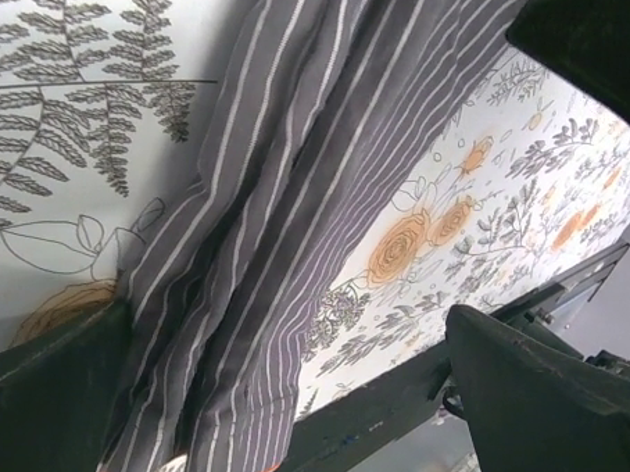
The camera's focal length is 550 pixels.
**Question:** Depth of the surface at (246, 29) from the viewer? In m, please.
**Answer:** Roughly 0.120 m.

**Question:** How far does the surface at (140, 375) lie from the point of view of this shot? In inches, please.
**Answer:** Roughly 6.1 in.

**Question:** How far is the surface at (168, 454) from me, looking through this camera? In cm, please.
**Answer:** Roughly 16.8 cm.

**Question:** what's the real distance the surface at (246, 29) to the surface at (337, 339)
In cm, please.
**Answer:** Roughly 17.4 cm.

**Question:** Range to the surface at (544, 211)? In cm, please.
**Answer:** Roughly 37.6 cm.

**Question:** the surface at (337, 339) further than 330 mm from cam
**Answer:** No.

